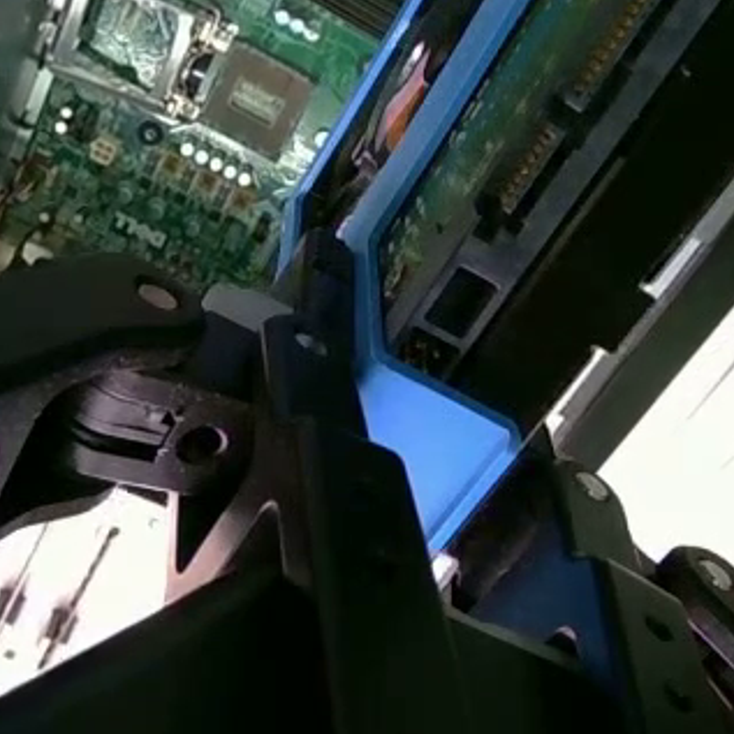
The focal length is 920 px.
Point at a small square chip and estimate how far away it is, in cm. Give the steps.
Position in the image: (260, 98)
Edges: (217, 81), (298, 121)
Size in pixels = sqrt((298 - 217)**2 + (121 - 81)**2) = 90 px
Physical size ~ 4.1 cm
Depth = focal length * physical size / size in pixels = 920 * 4.1 / 90 = 41.9 cm
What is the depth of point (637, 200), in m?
0.124
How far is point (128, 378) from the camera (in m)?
0.101
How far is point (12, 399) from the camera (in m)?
0.087
